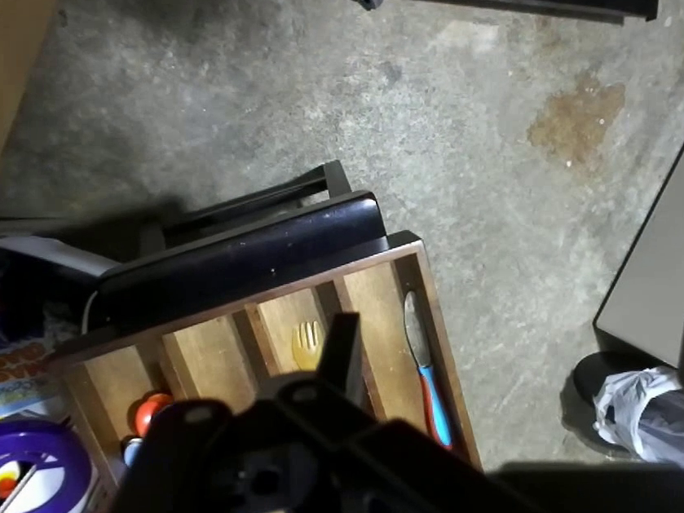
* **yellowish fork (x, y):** (307, 344)
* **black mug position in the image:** not in view
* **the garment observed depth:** no garment in view
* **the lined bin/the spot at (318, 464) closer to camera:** the spot at (318, 464)
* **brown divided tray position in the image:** (443, 333)
